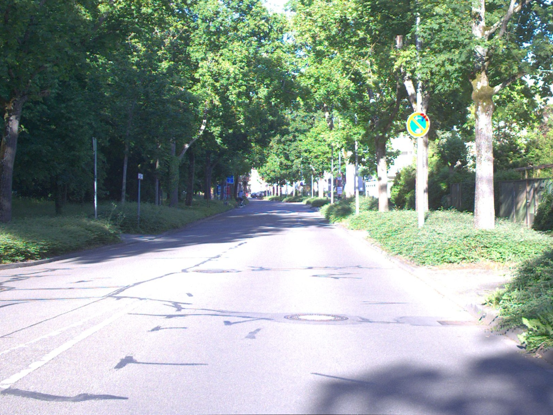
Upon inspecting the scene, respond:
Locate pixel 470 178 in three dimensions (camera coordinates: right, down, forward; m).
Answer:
(9.34, -1.36, 56.83)

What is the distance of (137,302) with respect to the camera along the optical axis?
618 inches

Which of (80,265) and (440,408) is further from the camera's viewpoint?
(80,265)

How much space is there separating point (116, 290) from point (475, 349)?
24.8ft

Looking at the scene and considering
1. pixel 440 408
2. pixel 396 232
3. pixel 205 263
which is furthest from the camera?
pixel 396 232

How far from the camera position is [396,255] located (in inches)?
1111

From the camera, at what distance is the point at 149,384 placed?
9.21 metres

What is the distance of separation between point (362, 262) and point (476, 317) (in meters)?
10.5

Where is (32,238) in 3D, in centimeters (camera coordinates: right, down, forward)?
(-558, 70, 2717)

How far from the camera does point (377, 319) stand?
1444 centimetres

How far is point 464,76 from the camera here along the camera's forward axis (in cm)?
2457

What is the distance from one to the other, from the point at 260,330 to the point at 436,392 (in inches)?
164

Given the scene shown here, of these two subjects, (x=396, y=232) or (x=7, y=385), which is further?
(x=396, y=232)

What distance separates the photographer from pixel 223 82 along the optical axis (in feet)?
212

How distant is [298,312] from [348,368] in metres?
4.54

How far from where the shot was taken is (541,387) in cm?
943

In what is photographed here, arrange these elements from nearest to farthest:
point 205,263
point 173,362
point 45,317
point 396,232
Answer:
point 173,362 < point 45,317 < point 205,263 < point 396,232

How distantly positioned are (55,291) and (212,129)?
166 feet

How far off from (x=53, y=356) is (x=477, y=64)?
1527cm

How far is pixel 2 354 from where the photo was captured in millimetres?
10717

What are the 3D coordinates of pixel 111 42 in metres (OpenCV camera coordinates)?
(-4.72, -4.69, 33.89)

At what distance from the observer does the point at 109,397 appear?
885cm
